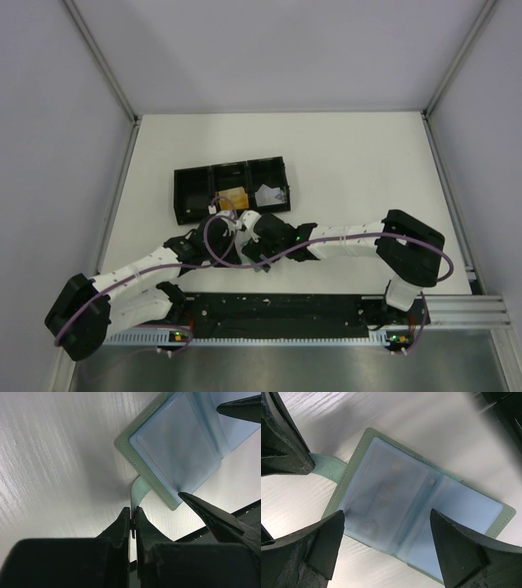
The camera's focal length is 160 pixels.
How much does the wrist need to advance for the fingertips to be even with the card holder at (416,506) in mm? 7 millimeters.
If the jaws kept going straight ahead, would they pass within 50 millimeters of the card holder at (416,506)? Yes.
